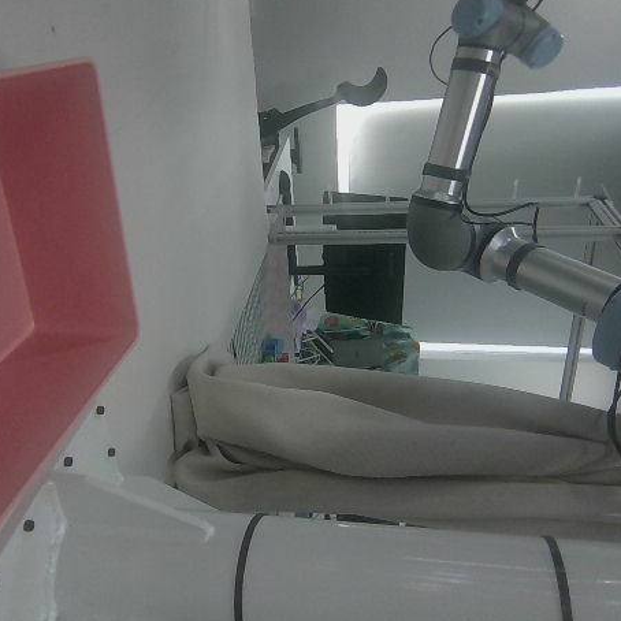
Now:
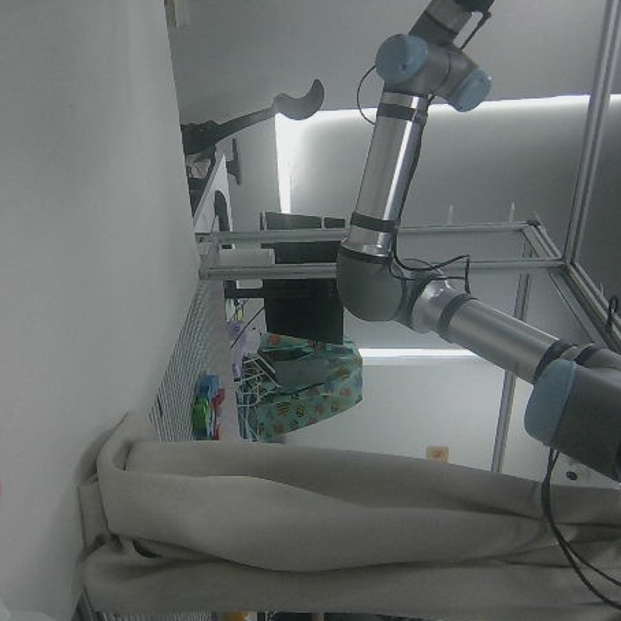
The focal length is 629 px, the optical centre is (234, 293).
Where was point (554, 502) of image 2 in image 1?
[619, 428]
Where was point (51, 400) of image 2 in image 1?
[153, 308]
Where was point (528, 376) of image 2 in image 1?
[596, 313]
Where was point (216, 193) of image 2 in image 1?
[281, 173]
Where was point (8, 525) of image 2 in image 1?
[121, 404]
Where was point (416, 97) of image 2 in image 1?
[490, 51]
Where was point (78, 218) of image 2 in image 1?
[176, 154]
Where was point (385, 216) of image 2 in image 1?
[457, 165]
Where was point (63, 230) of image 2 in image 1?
[165, 161]
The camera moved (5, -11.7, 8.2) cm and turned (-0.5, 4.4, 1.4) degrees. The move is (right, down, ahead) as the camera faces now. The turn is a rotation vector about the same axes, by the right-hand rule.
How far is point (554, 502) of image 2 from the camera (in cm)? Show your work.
In image 1: (619, 428)
Lens distortion: small
Without the rotation = (619, 428) rotated by (0.5, -4.4, -1.4) degrees = (558, 408)
Disparity in y = 408 − 502 = -94 px
Pixels from centre = 408 − 293 = 115 px
Depth = (focal length × move down − pixels from centre × move ahead) / disparity = (629 × (-11.7) − 115 × 8.2) / (-94) = (-7359.3 − 943) / (-94) = -8302.3 / (-94) = 88.3 cm
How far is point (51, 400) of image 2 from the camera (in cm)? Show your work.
In image 1: (153, 308)
Lens distortion: small
Without the rotation = (153, 308) rotated by (0.5, -4.4, -1.4) degrees = (104, 305)
Disparity in y = 305 − 400 = -95 px
Pixels from centre = 305 − 293 = 12 px
Depth = (focal length × move down − pixels from centre × move ahead) / disparity = (629 × (-11.7) − 12 × 8.2) / (-95) = (-7359.3 − 98.4) / (-95) = -7457.7 / (-95) = 78.5 cm
